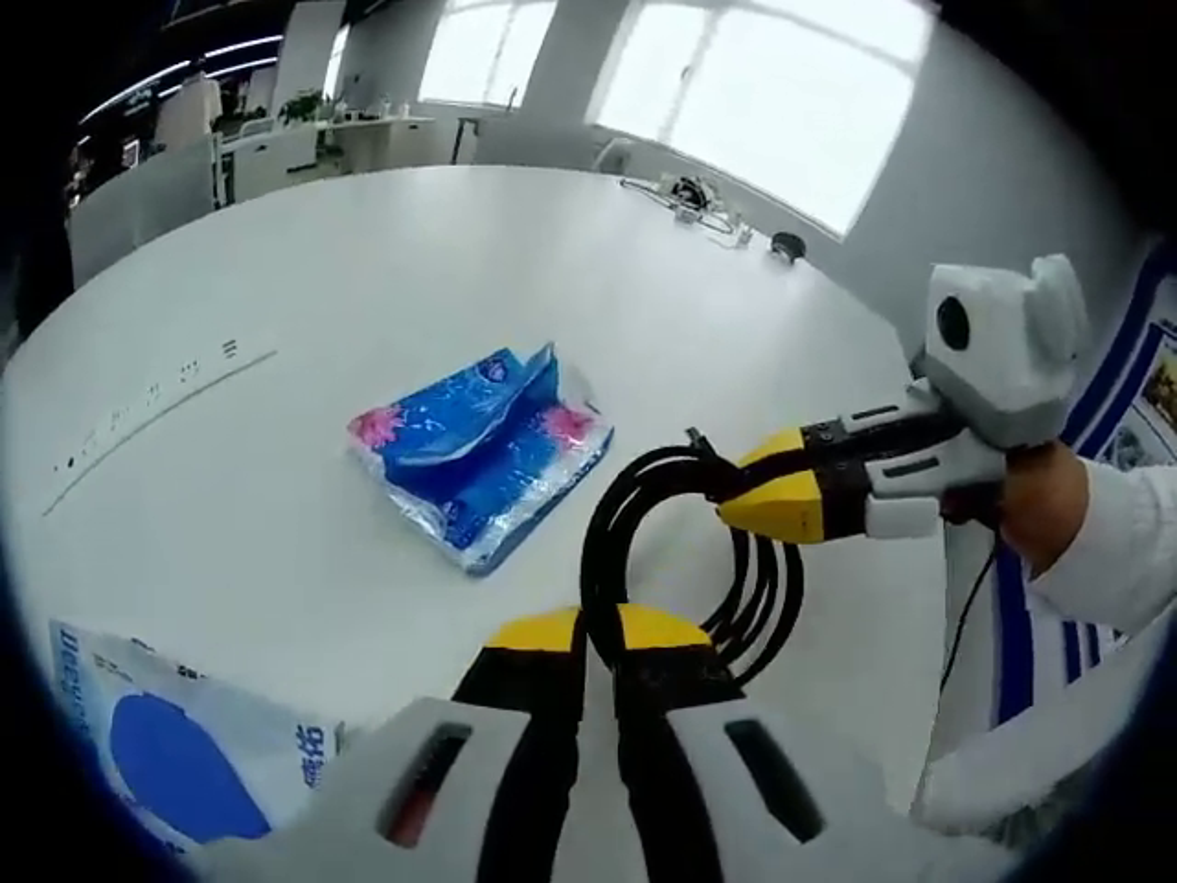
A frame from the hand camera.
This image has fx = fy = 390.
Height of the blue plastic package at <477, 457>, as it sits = 1.4 in.
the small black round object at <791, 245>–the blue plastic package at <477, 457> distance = 51.0 in.
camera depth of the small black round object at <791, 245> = 41.8 in.
